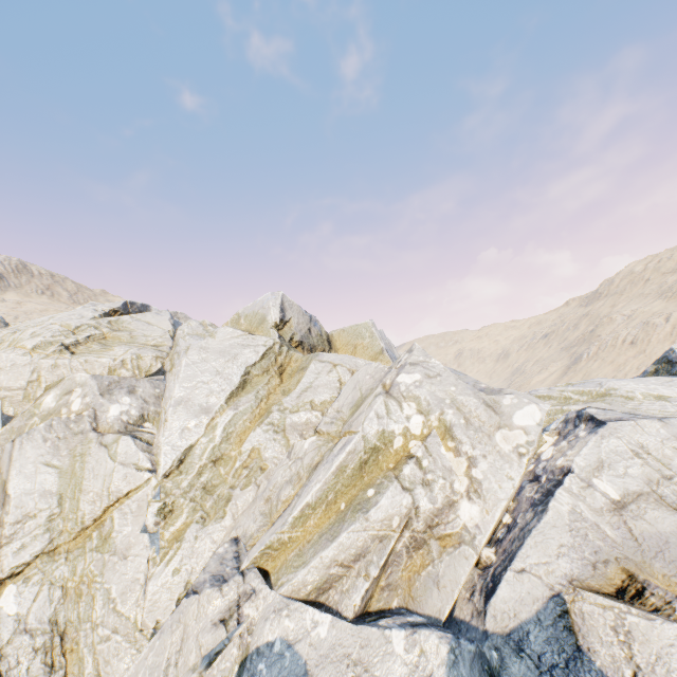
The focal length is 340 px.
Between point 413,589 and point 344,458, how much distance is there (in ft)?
9.89

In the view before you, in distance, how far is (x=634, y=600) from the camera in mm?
5355

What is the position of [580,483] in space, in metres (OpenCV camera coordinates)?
(4.85, 2.92, 6.79)

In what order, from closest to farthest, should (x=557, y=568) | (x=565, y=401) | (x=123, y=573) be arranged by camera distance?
(x=557, y=568) < (x=123, y=573) < (x=565, y=401)

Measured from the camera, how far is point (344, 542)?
714 centimetres

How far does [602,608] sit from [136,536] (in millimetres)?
12545

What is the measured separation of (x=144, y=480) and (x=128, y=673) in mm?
5608

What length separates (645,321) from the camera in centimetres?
6806

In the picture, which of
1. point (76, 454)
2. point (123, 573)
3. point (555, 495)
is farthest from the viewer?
point (76, 454)

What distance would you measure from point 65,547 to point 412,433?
41.7 feet

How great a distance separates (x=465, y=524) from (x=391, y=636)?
8.63 ft

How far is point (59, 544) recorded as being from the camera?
38.8 ft

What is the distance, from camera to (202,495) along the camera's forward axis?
12117 millimetres

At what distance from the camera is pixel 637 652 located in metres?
4.77

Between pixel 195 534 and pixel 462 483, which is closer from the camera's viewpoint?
pixel 462 483

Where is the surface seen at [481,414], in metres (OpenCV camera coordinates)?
(3.66, 1.93, 8.65)

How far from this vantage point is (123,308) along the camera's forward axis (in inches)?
999

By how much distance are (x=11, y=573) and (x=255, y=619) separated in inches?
413

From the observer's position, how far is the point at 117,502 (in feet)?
39.5

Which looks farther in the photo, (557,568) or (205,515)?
(205,515)

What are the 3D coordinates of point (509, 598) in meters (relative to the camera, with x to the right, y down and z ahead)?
(2.96, 4.50, 5.87)

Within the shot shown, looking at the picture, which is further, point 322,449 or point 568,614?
point 322,449

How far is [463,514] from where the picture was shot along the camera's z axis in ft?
23.5
